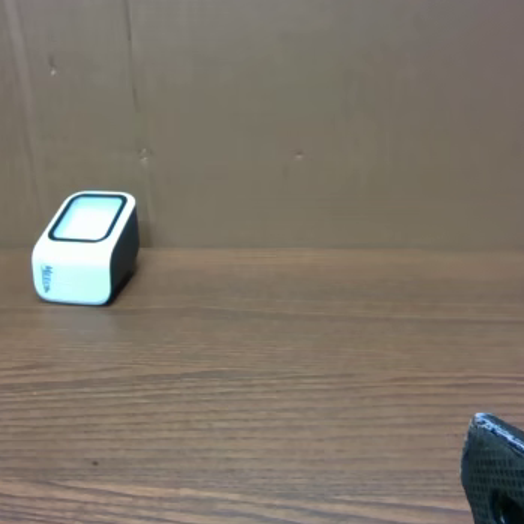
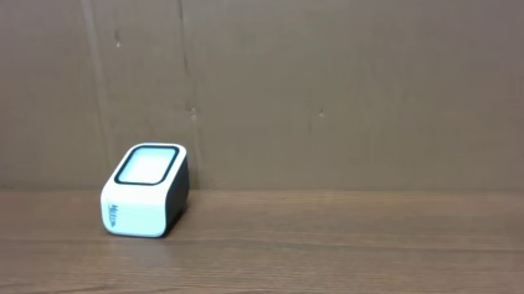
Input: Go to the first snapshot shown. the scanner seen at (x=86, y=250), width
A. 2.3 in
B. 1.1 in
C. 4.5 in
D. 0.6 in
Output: C
